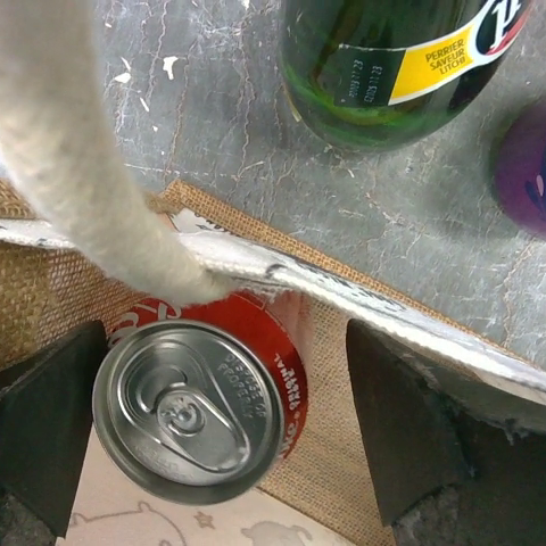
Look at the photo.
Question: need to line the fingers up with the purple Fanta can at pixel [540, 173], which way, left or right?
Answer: Right.

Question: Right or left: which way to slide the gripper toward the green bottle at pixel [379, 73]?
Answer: Right.

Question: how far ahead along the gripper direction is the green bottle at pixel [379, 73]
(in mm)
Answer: 17 millimeters.

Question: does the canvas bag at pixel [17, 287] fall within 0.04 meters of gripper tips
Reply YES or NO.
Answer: NO.

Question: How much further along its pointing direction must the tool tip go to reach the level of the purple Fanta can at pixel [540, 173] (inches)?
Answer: 1.6 inches.

